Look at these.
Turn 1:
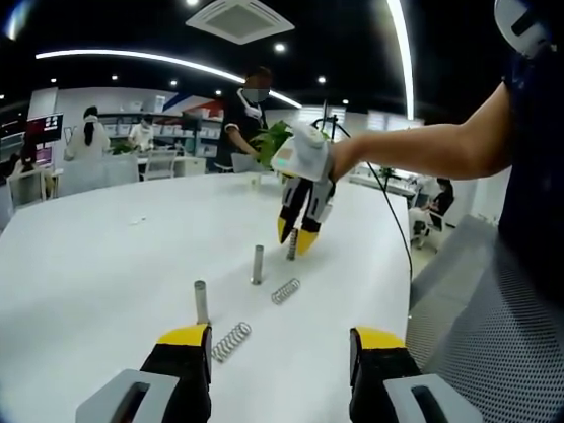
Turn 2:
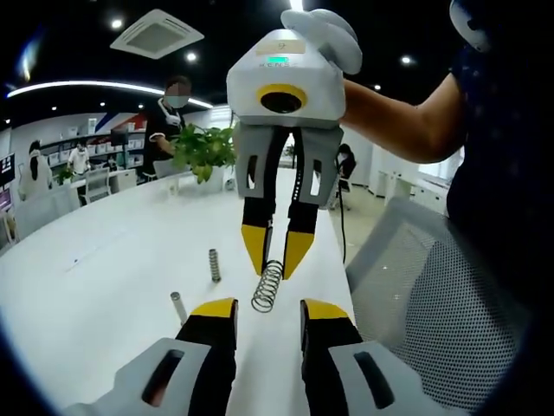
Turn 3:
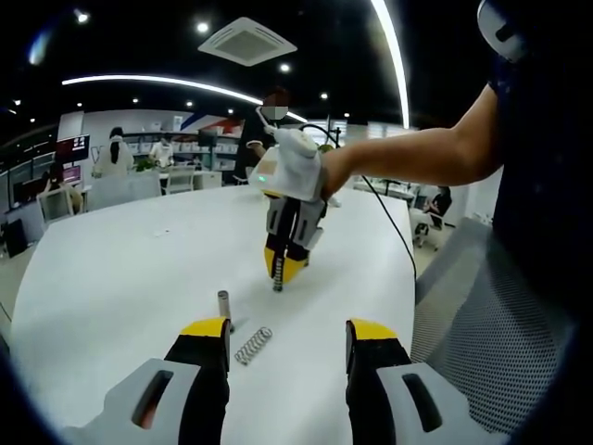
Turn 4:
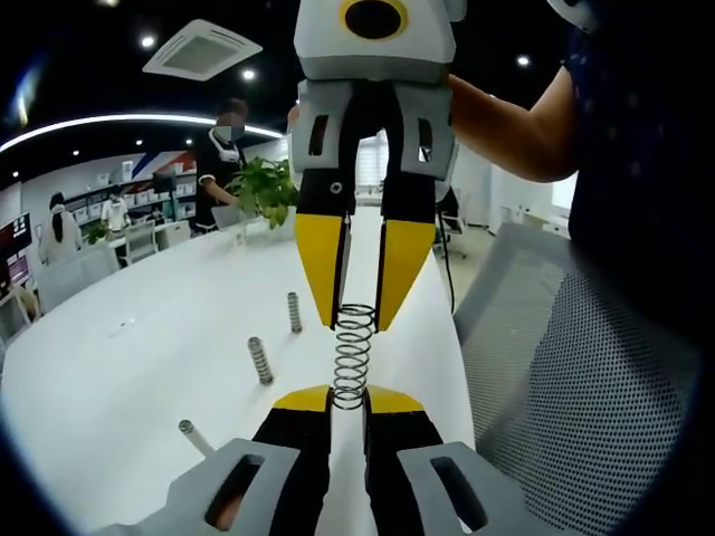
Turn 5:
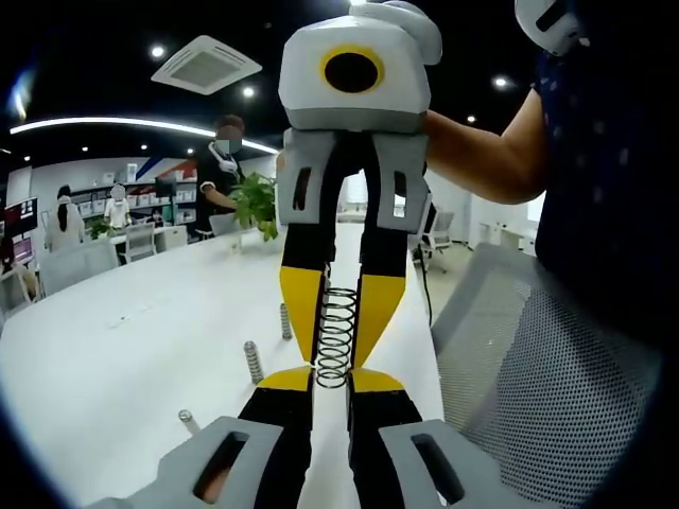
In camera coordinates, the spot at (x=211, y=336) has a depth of 12 in.
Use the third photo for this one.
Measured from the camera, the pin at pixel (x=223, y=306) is 7 in away.
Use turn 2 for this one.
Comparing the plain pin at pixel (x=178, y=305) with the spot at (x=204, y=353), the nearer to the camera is the spot at (x=204, y=353).
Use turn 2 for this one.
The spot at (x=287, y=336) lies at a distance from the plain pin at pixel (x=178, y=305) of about 5 in.
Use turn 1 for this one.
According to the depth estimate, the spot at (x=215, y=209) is 25 in from the camera.
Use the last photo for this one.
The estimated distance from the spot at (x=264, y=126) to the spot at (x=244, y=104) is 36 in.
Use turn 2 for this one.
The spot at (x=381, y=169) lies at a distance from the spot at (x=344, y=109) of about 191 in.
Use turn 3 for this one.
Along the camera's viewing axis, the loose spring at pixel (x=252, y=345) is 7 in out.
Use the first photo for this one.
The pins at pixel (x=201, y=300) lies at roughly 7 in from the camera.
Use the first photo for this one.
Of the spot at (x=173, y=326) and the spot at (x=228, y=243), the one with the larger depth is the spot at (x=228, y=243).
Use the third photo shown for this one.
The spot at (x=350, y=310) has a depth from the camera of 10 in.
